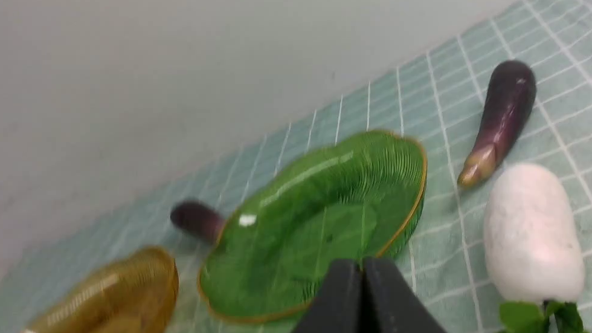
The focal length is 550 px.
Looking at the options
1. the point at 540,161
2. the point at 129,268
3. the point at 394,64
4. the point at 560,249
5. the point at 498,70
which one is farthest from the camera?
the point at 394,64

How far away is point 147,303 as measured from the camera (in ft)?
2.099

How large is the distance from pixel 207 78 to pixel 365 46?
0.809 feet

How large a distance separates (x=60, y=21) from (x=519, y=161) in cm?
67.1

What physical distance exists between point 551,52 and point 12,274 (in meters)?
1.019

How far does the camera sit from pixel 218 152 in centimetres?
93.7

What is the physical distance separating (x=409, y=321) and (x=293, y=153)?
0.686 m

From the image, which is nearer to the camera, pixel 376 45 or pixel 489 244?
pixel 489 244

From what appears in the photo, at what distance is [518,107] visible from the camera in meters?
0.484

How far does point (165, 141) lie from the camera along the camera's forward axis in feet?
3.085

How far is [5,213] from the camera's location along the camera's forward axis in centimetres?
109.0

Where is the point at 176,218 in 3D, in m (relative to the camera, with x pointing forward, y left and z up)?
(0.718, 0.152, -0.066)

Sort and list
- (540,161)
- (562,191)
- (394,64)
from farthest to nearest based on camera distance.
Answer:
1. (394,64)
2. (540,161)
3. (562,191)

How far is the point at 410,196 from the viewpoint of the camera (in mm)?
507

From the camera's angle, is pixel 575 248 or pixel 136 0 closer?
pixel 575 248

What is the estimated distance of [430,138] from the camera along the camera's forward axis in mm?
581

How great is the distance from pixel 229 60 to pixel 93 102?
0.788 feet

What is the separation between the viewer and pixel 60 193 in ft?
3.421

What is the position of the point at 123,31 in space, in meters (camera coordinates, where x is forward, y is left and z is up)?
(0.818, 0.248, 0.196)

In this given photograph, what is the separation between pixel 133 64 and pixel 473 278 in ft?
2.081

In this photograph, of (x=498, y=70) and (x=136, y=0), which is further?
(x=136, y=0)

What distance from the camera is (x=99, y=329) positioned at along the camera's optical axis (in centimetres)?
68.5

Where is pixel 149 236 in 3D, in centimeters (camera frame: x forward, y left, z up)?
(84.1, 21.6, -10.3)
